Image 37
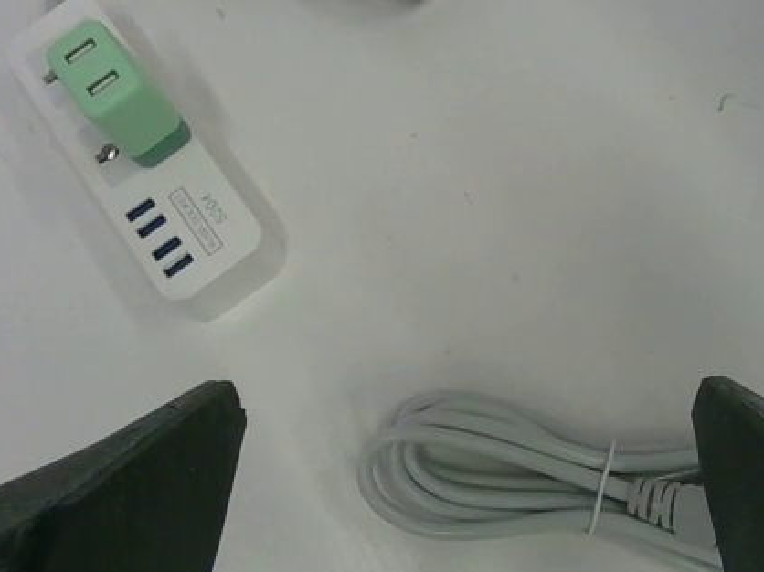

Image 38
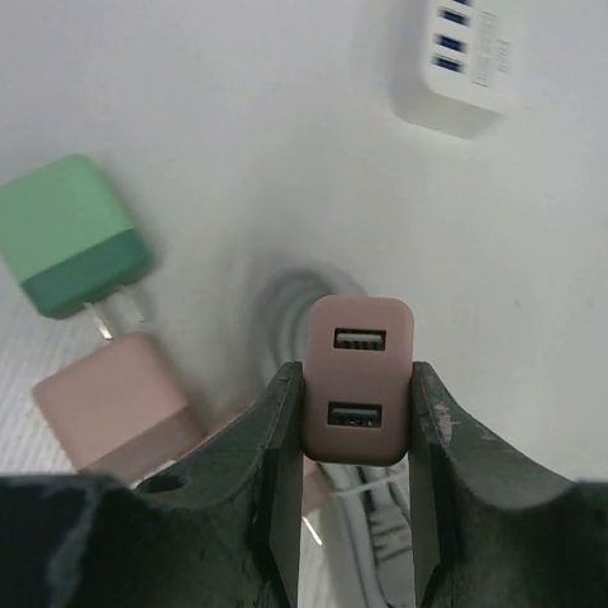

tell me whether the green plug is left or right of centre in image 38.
left
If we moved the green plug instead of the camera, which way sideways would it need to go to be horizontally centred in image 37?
right
